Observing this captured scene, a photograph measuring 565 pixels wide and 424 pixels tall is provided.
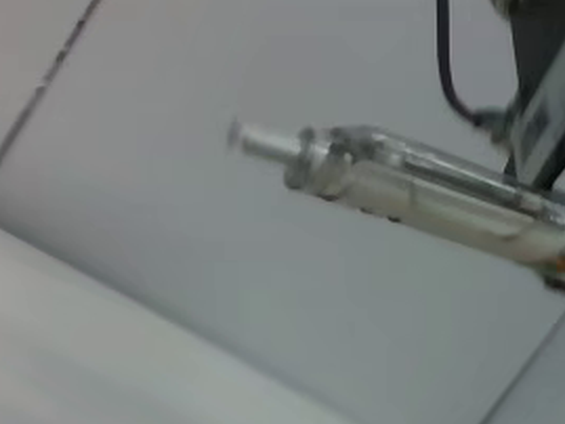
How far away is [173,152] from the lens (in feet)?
2.828

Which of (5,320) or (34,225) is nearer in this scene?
(5,320)

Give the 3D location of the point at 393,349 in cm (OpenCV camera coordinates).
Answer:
(8.1, 10.1, 93.1)

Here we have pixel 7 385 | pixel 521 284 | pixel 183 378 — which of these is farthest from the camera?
pixel 521 284

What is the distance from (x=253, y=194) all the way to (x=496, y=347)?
0.222m

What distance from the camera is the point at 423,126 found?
2.880 ft

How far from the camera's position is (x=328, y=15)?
846 millimetres

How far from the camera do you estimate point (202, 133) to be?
0.860m

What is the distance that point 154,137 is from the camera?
33.74 inches

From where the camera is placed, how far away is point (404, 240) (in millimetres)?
903

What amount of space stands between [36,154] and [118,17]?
0.339 feet

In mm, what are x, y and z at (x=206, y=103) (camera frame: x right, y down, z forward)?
(-49, -70, 854)

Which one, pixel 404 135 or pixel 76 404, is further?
pixel 404 135

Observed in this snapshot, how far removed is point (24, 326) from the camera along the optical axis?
0.715m

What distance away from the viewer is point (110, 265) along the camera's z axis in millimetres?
882

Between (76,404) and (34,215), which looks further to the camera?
(34,215)

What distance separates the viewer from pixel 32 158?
853 mm

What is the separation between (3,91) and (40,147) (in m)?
0.042

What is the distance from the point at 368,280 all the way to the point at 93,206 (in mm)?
197

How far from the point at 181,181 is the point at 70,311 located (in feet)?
0.432

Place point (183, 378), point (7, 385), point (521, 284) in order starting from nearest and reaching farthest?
point (7, 385) → point (183, 378) → point (521, 284)

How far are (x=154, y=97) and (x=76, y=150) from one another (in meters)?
0.061

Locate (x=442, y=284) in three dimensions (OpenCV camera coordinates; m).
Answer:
(0.116, 0.052, 0.919)
